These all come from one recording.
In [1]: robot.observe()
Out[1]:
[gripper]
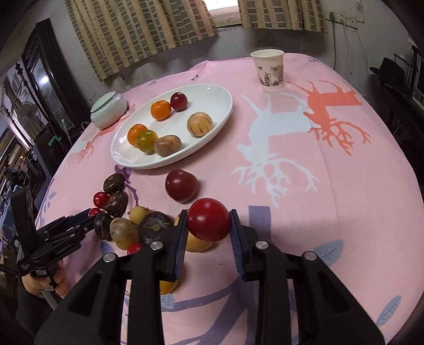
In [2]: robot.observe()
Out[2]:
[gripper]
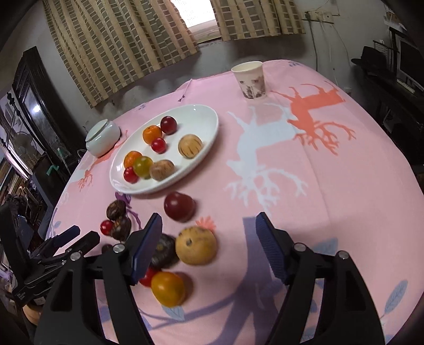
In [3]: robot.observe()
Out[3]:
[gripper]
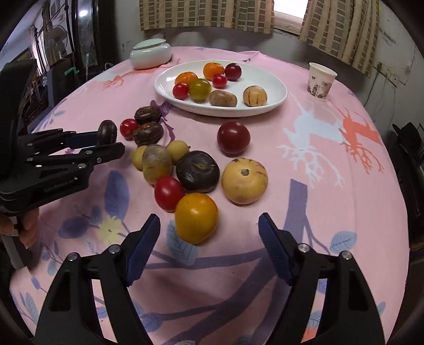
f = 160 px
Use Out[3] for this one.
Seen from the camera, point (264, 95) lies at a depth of 23.2 cm.
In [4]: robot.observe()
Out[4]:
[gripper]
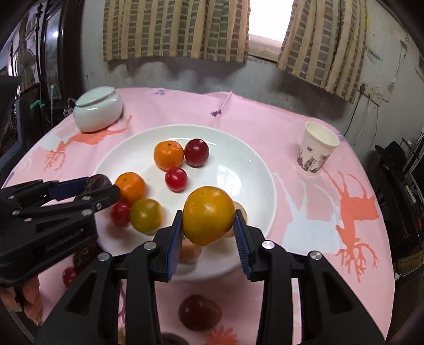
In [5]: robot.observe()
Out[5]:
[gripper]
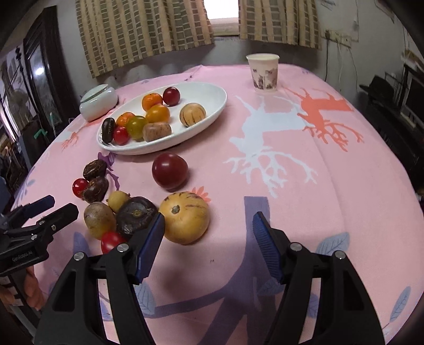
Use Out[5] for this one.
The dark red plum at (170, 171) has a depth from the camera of 16.2 cm.
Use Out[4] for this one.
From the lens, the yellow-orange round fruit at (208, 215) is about 9.7 cm away.
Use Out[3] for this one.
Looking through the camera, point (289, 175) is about 18.0 cm away.
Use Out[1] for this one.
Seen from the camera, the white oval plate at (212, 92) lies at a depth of 31.7 cm.
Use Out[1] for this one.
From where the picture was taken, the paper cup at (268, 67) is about 26.2 cm away.
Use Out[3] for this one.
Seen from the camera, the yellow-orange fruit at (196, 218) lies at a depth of 12.1 cm.
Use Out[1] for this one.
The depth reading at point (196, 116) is 24.2 cm.
